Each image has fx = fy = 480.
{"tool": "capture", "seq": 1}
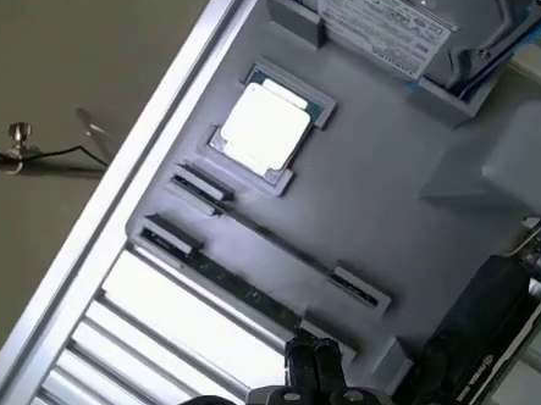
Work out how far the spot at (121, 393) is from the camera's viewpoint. 0.307m
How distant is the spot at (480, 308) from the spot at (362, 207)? 0.088m
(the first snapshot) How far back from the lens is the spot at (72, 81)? 1.212m
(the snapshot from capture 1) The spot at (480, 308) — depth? 0.228m
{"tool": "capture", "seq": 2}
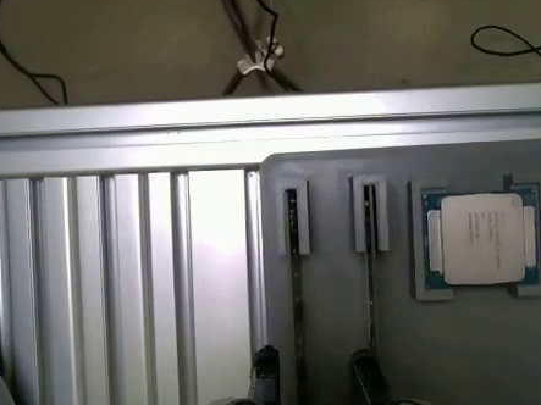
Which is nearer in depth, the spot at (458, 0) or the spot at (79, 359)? the spot at (79, 359)
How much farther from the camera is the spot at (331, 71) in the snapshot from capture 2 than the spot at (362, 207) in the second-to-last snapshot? 0.814m
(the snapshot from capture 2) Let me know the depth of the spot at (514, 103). 0.241m
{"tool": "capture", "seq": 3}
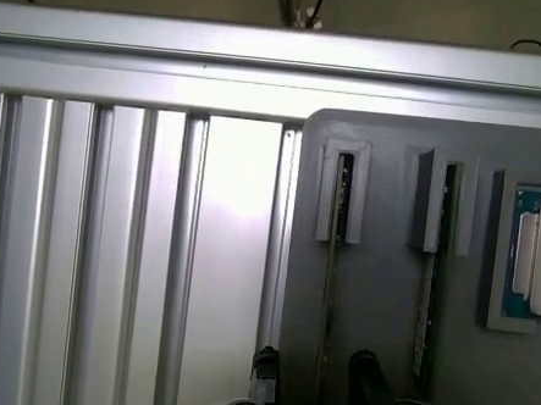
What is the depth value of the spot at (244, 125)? 0.193m
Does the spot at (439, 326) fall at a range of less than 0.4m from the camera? yep
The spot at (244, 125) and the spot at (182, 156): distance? 0.028m
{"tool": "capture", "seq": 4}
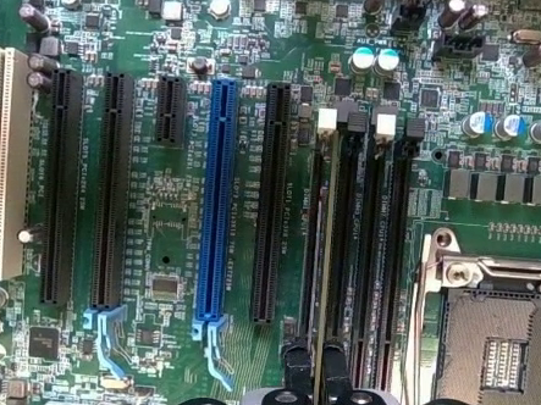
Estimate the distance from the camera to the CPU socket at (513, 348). 0.181m
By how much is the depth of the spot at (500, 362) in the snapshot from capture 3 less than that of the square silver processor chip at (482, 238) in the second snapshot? 0.044m
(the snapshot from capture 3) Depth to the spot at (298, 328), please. 0.182m
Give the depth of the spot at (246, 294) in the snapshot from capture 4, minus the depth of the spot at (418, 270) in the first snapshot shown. -0.092m
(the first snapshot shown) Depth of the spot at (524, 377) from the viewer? 0.280m
